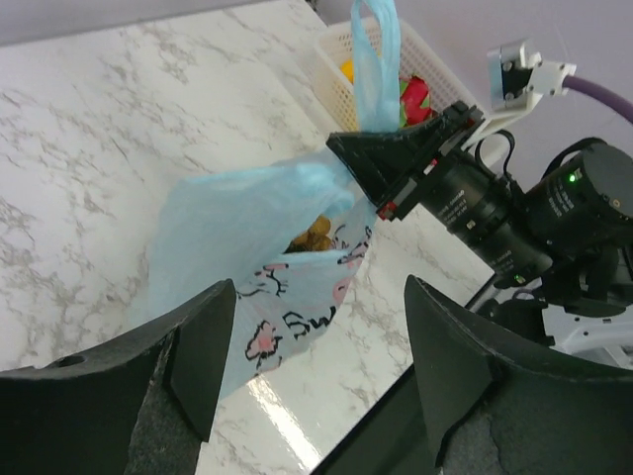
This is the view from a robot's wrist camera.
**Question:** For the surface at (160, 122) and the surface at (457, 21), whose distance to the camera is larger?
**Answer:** surface at (457, 21)

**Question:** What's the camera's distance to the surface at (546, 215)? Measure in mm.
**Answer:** 261

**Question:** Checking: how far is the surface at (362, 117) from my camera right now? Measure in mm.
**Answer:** 320

